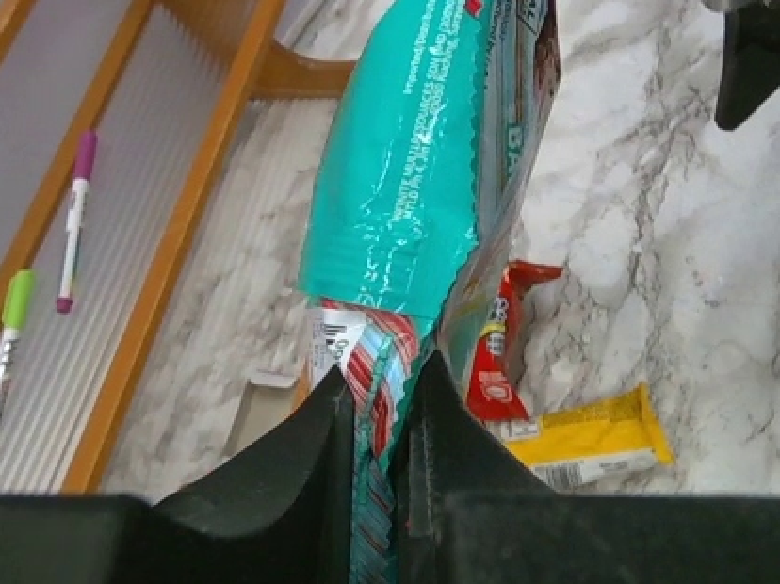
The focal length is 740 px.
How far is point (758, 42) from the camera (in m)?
0.359
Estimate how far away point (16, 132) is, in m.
0.519
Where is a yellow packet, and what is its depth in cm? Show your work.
Position in the image: (575, 447)
Endpoints: (573, 408), (592, 481)
Span in pixels = sqrt((592 - 573)^2 + (481 - 408)^2) = 75 px
Real span: about 4.5 cm
Distance from the camera = focal length * real span / span in pixels = 740 * 4.5 / 75 = 44.4 cm
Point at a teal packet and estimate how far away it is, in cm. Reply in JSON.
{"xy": [438, 130], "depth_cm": 11.2}
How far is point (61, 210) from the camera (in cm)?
50.8
